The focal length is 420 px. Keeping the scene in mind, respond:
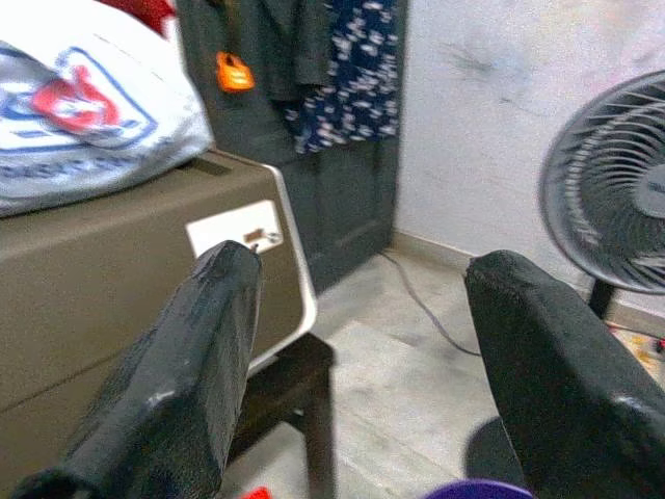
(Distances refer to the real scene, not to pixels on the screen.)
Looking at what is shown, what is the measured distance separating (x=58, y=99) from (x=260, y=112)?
695 millimetres

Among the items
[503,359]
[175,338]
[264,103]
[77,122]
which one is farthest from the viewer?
[264,103]

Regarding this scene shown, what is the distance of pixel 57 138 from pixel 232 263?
0.409m

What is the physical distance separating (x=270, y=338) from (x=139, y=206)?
211 millimetres

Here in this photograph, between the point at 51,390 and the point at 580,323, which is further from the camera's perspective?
the point at 51,390

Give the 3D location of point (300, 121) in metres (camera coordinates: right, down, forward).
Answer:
(-0.085, -0.330, 1.117)

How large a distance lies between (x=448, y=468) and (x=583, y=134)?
2.360 ft

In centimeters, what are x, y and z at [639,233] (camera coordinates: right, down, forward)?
(40.6, -1.7, 55.9)

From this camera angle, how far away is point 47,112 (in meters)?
0.387

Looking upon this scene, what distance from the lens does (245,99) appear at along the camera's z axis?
1.007m

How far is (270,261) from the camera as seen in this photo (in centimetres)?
47.6

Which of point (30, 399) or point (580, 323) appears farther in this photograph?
point (30, 399)

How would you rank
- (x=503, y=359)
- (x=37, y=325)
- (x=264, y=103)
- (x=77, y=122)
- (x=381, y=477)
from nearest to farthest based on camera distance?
(x=503, y=359)
(x=37, y=325)
(x=77, y=122)
(x=381, y=477)
(x=264, y=103)

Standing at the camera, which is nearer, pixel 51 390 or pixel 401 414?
pixel 51 390

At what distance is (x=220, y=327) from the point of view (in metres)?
0.067

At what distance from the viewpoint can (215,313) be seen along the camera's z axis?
0.225ft

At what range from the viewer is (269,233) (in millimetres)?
467

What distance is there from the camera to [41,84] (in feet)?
1.255

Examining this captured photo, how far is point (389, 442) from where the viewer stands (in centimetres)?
96.2

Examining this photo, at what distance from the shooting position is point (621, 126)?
1.781 feet

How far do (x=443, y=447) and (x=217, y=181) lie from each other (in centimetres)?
80.7

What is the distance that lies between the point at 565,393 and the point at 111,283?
38.1 cm

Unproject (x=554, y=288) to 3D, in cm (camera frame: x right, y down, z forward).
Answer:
(4.0, 0.8, 7.6)
